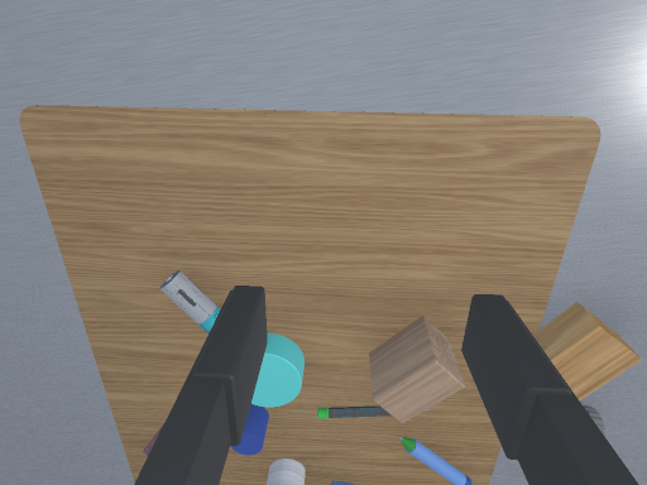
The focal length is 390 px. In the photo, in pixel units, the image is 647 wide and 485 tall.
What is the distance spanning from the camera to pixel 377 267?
0.876ft

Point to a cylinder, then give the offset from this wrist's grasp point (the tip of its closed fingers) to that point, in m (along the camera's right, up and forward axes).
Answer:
(279, 373), offset (-0.045, -0.071, 0.163)

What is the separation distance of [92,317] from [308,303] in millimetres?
168

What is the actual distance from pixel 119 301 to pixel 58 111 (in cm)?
13.6

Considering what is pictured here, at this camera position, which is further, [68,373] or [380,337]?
[68,373]

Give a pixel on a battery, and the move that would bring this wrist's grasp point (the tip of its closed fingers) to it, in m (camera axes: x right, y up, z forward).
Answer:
(191, 299), offset (-0.104, -0.015, 0.146)

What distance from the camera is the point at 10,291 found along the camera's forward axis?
0.962 feet

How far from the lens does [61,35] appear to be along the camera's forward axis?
0.214 metres

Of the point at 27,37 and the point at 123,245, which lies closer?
the point at 27,37

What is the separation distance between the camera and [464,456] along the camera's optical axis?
1.141ft

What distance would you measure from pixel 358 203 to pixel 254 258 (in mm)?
81

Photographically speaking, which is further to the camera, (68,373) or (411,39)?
(68,373)

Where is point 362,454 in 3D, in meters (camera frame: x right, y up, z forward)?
(0.035, -0.192, 0.354)

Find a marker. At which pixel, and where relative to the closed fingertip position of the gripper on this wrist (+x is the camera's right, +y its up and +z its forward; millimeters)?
[435, 461], offset (83, -165, 215)

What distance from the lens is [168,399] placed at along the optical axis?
336mm

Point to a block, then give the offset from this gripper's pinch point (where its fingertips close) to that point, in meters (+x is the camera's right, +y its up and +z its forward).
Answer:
[413, 370], offset (0.045, -0.058, 0.128)

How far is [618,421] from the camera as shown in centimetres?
31.9

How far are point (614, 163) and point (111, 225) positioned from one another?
0.317m

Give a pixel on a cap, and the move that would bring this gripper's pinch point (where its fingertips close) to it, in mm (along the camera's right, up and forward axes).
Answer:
(253, 431), offset (-69, -126, 189)

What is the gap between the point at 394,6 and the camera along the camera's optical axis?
0.200 metres

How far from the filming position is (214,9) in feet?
0.670

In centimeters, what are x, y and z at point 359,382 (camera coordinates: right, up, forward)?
(2.9, -11.3, 31.5)

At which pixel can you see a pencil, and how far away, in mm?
(353, 412), 321 mm
